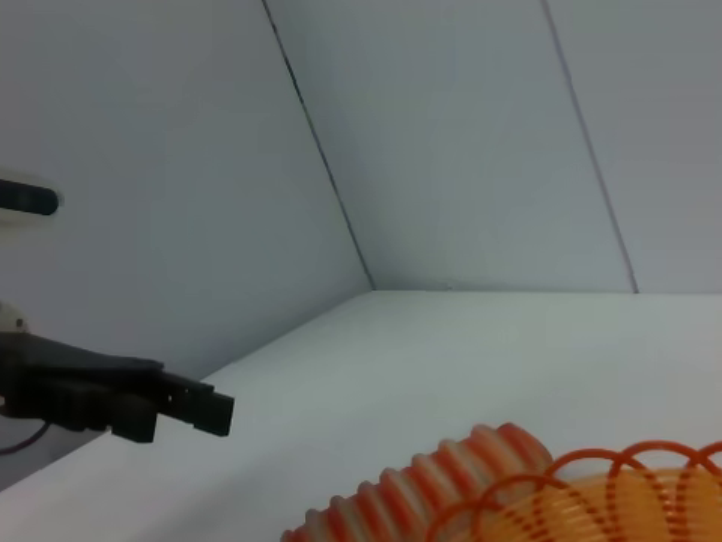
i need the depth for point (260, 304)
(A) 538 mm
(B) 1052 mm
B
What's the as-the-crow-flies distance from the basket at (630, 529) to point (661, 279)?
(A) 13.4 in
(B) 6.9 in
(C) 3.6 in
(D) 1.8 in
A
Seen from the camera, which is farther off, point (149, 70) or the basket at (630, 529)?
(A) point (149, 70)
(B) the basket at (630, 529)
A
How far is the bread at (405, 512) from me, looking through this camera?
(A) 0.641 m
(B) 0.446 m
B
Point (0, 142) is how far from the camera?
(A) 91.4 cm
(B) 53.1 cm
A
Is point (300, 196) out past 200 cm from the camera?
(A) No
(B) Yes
A
